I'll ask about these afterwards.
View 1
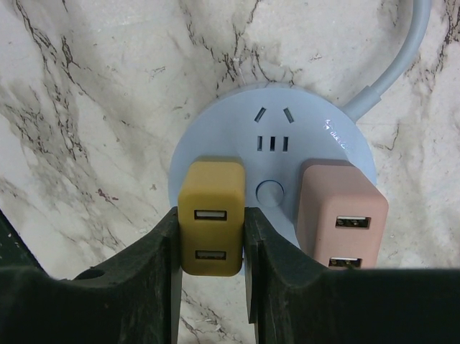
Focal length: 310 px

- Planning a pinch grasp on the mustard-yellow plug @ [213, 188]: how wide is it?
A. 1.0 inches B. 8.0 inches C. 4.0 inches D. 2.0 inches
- A
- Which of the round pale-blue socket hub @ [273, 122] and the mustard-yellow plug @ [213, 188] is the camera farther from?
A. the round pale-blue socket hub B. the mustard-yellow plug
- A
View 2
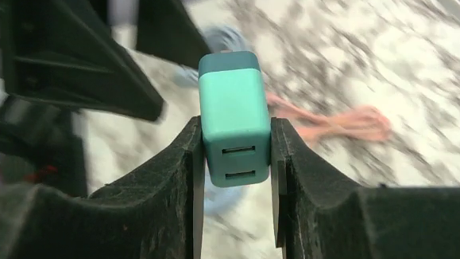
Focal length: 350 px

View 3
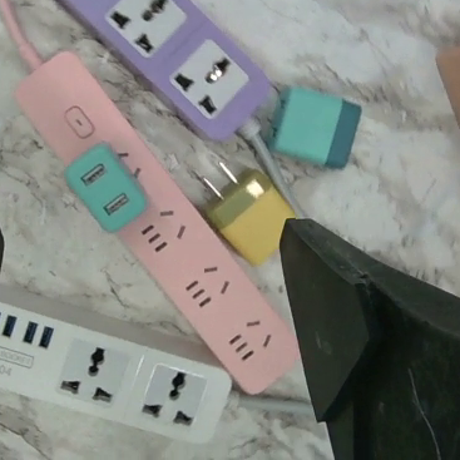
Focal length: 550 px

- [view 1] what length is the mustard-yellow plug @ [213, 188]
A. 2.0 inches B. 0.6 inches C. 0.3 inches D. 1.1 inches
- A
